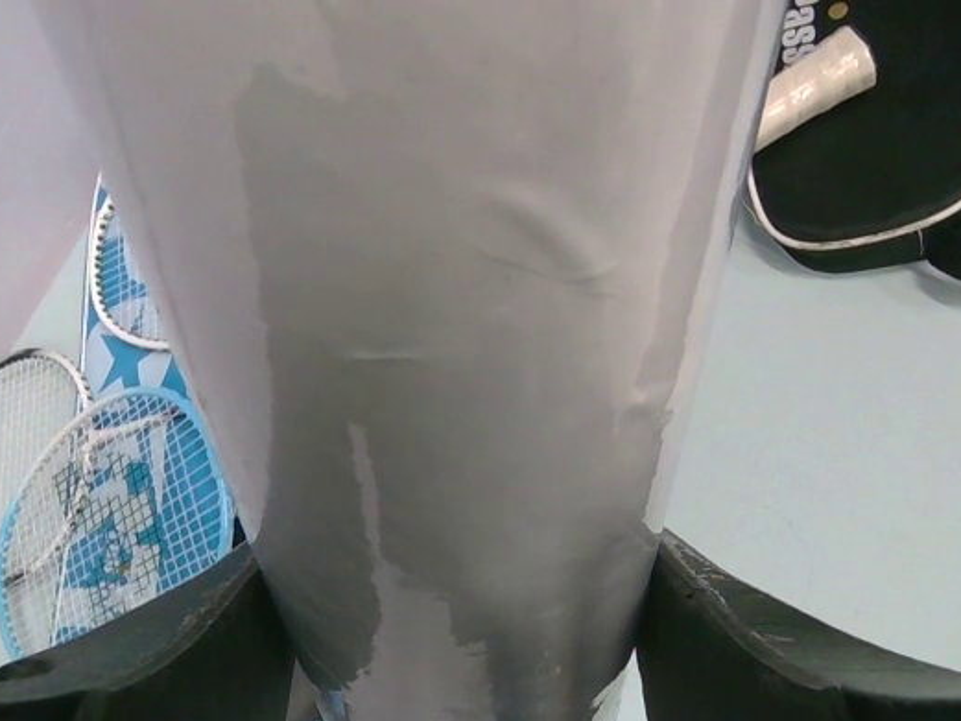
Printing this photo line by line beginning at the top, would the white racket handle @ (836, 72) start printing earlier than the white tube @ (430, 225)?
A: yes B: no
A: yes
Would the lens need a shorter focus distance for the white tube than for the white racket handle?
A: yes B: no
A: yes
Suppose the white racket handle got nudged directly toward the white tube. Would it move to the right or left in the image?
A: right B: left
B: left
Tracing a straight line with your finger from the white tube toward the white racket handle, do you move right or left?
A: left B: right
B: right
